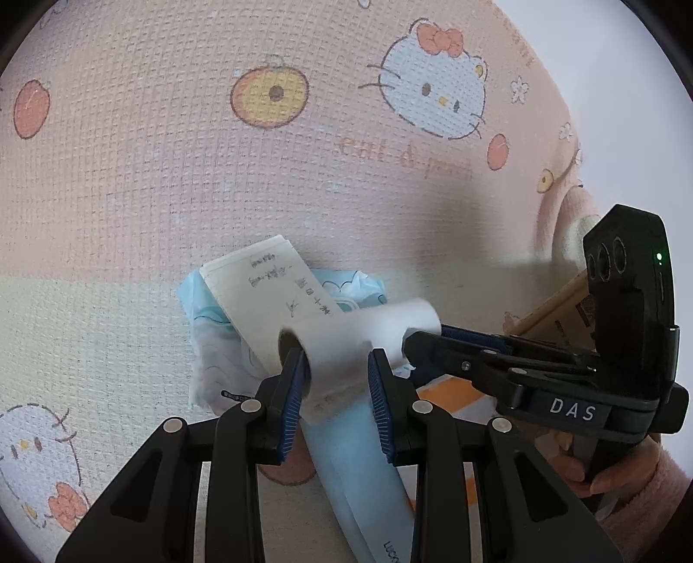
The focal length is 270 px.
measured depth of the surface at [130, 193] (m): 0.172
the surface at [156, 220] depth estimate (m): 0.191
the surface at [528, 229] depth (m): 0.455
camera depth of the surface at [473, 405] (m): 0.166
